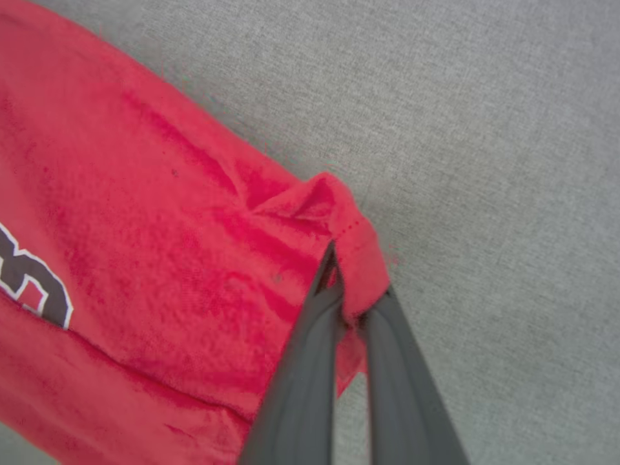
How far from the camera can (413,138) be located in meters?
0.160

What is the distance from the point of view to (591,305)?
147 millimetres

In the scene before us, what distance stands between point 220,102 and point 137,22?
7.0 centimetres

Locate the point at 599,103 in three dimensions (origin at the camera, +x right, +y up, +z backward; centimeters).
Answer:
(15.9, 7.2, -15.3)

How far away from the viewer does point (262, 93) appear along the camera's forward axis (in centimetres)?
17.0

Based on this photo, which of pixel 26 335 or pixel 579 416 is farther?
pixel 26 335

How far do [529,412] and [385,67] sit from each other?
7.75 inches

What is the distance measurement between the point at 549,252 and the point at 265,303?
149 mm

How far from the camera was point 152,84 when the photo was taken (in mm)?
171

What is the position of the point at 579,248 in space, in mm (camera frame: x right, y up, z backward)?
(141, -9, -149)

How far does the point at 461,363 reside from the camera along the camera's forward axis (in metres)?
0.154

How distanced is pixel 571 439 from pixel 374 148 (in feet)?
0.607

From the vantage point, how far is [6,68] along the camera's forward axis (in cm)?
18.4

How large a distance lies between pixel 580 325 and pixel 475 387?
64 mm

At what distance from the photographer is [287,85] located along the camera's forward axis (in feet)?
0.554

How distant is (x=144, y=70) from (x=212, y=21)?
0.149 ft

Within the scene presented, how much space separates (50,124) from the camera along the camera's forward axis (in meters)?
0.181

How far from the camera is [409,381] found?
0.060 meters

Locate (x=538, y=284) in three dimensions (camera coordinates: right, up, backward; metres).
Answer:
(0.118, -0.027, -0.151)
